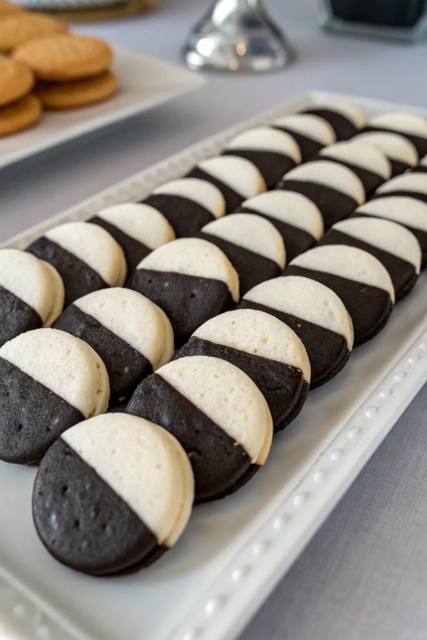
In camera coordinates, point [330, 490] has a depth of 28.5 cm.
The distance from the camera to the tan round cracker located at [65, 56] is 48.7 cm.
Between point [87, 153] and the black and white cookie located at [112, 495], the more distant from the lens is point [87, 153].
